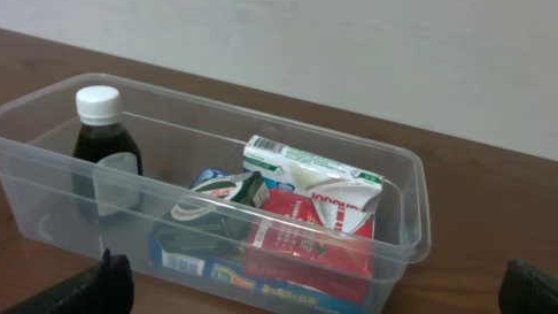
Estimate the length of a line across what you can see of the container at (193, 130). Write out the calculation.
True size ≈ 15.4 cm
Edges: (173, 280), (218, 102)
Size in the image = √((218 - 173)² + (280 - 102)²) = 184 px
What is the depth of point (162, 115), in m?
0.351
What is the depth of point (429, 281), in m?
0.330
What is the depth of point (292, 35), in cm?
56.9
